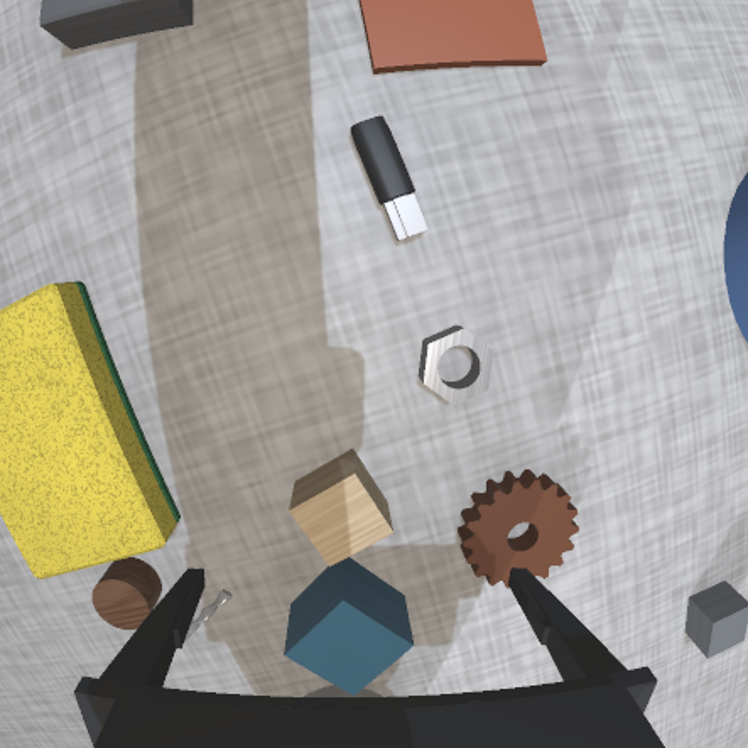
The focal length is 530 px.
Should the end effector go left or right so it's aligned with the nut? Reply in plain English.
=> From what I can see, right.
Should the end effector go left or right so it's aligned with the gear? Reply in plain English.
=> From what I can see, right.
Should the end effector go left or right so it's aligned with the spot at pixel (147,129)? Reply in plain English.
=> From what I can see, left.
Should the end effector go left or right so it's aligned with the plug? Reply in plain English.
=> From what I can see, right.
